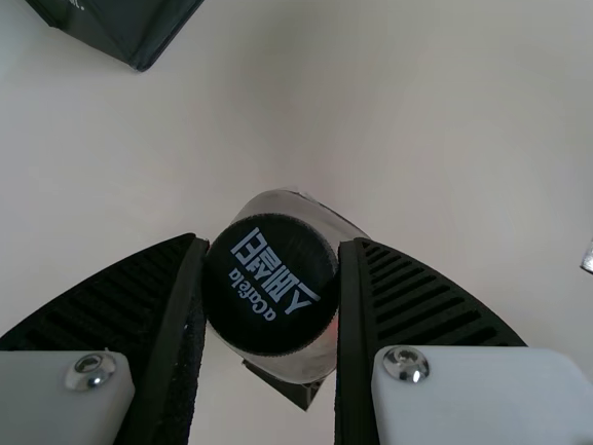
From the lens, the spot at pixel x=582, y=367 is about 0.287m away.
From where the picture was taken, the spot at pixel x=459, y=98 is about 0.350m away.
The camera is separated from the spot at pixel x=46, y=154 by 0.382m.
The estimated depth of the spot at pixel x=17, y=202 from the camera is 0.372m.
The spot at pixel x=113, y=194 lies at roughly 0.364m from the camera.
